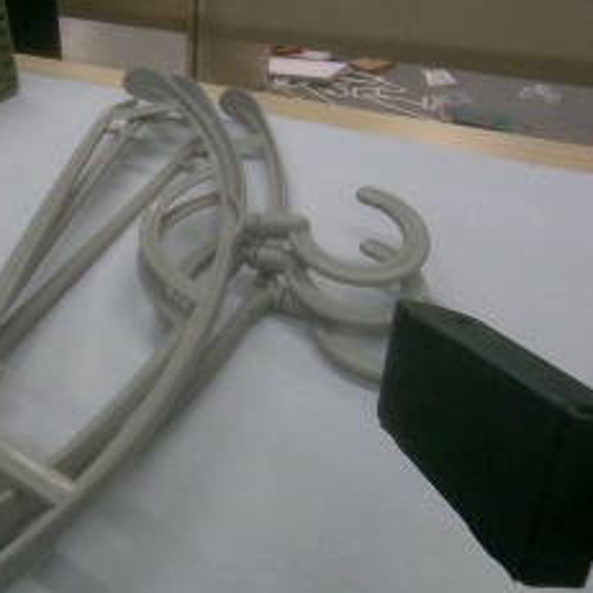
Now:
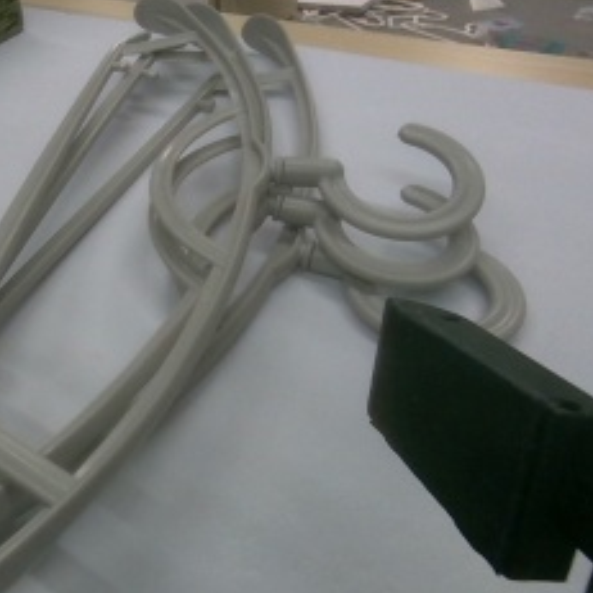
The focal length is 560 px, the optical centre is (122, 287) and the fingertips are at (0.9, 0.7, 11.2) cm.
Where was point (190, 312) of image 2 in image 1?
[176, 345]
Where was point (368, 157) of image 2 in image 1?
[330, 215]
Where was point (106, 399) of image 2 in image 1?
[102, 419]
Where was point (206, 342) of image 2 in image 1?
[189, 373]
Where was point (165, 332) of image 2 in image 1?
[154, 362]
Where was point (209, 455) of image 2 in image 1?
[194, 472]
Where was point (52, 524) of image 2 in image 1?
[55, 526]
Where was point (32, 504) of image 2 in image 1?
[41, 507]
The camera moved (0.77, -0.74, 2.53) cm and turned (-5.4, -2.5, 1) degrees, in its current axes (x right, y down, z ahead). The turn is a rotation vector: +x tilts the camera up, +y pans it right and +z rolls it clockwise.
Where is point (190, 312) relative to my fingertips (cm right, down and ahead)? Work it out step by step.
Same point in image 1: (176, 345)
Lens distortion: small
With the camera's turn undone = (176, 345) rotated by (5.4, 2.5, -1) degrees = (201, 291)
Parallax in y = 291 - 312 = -21 px
Pixels from centre = 291 - 287 = 4 px
Depth = (focal length × move down - pixels from centre × move ahead) / parallax = (560 × (-0.74) - 4 × 2.53) / (-21) = (-414.4 - 10.12) / (-21) = -424.52 / (-21) = 20.2 cm
Right of the camera = (x - centre x) × depth / focal length = (190 - 122) × 20.2 / 560 = 2.5 cm
Down from the camera = (y - centre y) × depth / focal length = (312 - 287) × 20.2 / 560 = 0.9 cm
From the fingertips = (right, down, depth) - fingertips = (2.5, 0.9, 20.2) - (0.9, 0.7, 11.2) = (1.6, 0.2, 9.0) cm
Is that point where the fingertips would close? no
